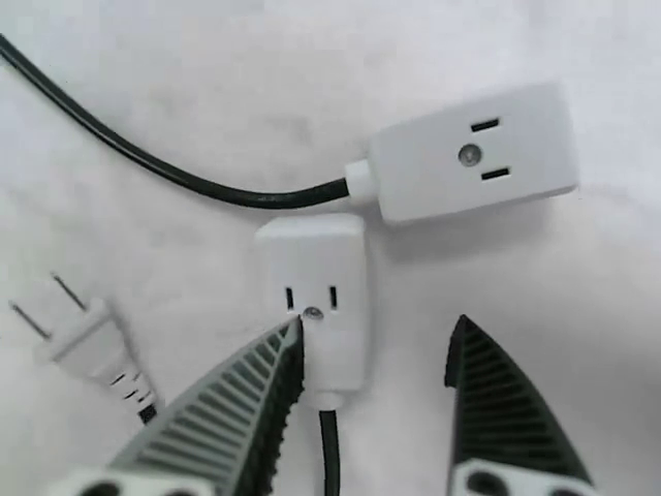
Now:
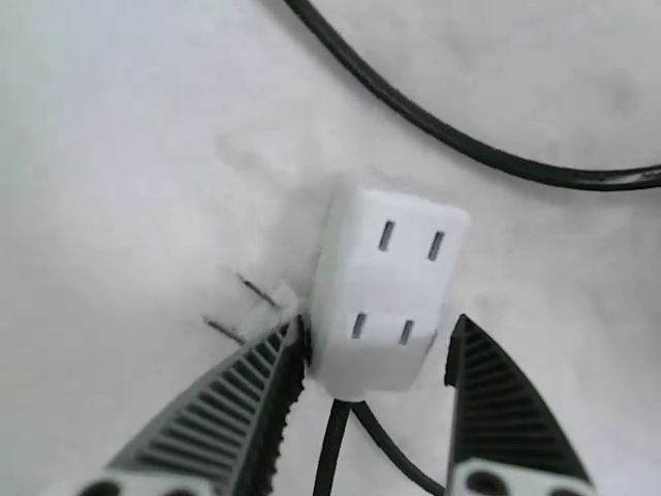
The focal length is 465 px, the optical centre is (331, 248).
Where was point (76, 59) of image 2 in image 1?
out of view
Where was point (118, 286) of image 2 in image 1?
out of view
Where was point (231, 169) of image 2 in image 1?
[47, 218]
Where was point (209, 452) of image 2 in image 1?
on the gripper
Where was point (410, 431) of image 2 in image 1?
hidden
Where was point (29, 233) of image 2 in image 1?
out of view
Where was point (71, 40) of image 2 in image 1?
out of view
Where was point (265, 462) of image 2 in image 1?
on the gripper
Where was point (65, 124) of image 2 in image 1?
out of view
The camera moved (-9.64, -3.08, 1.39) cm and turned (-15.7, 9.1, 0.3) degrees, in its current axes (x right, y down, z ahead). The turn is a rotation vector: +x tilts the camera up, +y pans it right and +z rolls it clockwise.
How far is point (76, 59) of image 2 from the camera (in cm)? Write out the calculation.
In image 1: out of view, so can't triangulate
Depth ~ 11.2 cm
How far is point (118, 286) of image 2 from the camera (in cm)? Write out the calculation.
In image 1: out of view, so can't triangulate
Depth ~ 13.6 cm
